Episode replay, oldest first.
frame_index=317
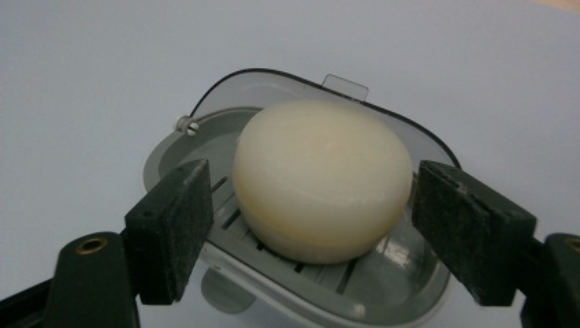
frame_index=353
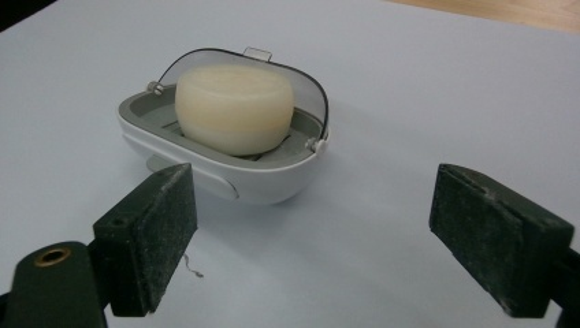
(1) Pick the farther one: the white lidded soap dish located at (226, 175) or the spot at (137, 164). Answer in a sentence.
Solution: It's the spot at (137, 164).
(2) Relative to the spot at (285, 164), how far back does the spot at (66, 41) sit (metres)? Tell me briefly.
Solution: About 0.218 m.
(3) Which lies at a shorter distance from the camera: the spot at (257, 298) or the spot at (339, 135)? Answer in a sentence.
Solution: It looks like the spot at (257, 298) is nearer.
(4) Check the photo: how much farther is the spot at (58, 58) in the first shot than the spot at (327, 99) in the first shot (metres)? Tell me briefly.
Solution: Something like 0.122 m.
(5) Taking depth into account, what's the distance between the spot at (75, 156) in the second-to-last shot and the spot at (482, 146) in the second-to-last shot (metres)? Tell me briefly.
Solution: Around 0.257 m.
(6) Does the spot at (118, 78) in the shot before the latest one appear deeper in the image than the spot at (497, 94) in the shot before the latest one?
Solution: Yes.
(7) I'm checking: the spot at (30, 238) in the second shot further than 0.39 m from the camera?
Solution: No.
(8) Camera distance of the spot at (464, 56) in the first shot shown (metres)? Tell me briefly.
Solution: Looks like 0.204 m.
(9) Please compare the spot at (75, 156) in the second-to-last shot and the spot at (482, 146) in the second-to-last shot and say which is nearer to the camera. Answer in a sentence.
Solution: That would be the spot at (482, 146) in the second-to-last shot.
